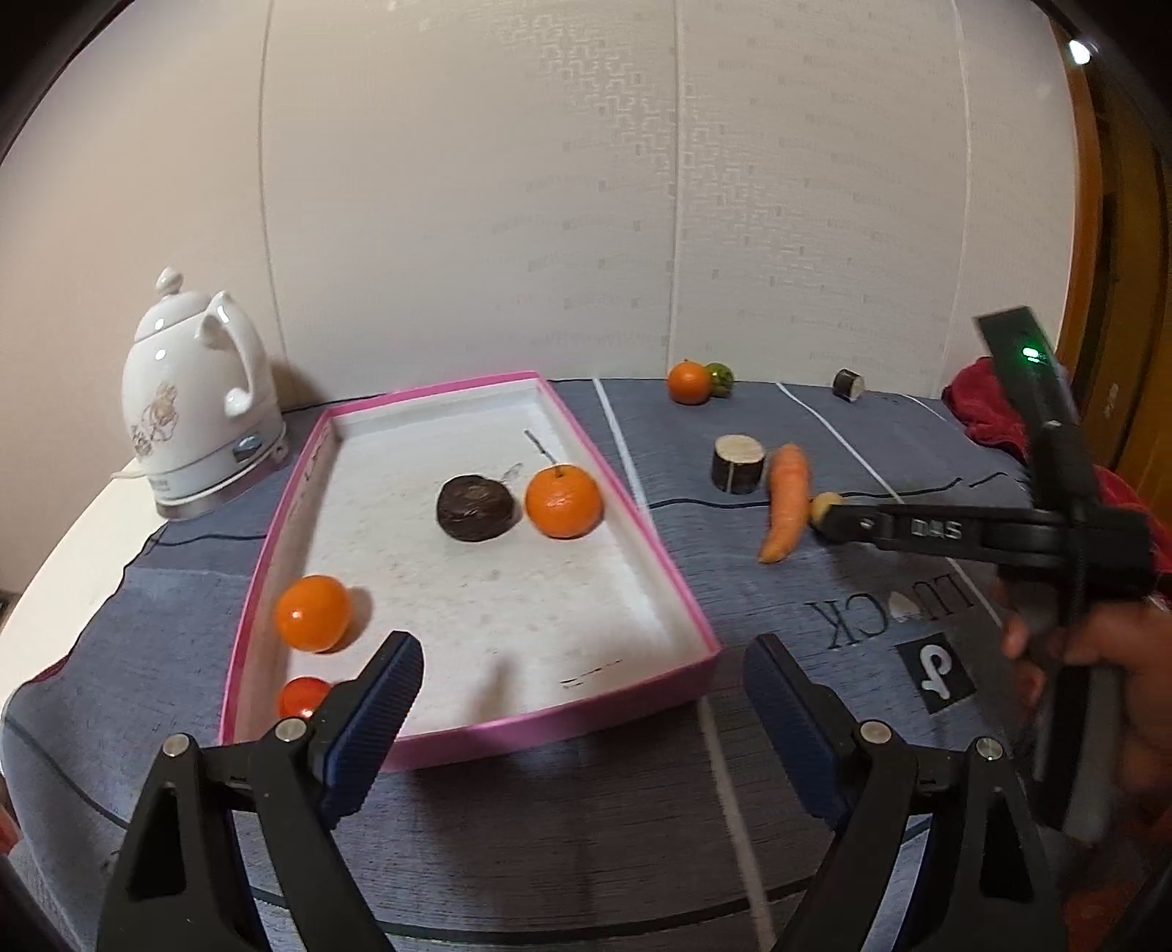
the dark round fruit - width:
4.4 centimetres.
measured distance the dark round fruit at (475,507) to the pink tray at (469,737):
12.6 centimetres.
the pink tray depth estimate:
12.7 centimetres.
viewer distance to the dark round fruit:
22.7 centimetres.
